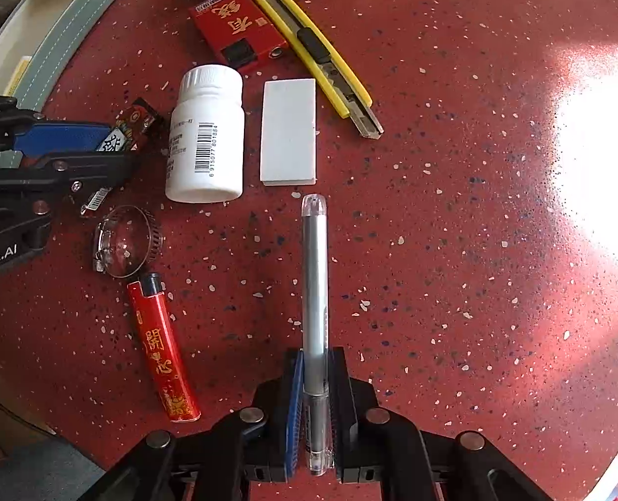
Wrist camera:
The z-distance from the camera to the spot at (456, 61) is 128 millimeters.
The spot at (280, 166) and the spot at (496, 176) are 104 millimeters apart.
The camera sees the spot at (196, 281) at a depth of 137 millimeters.
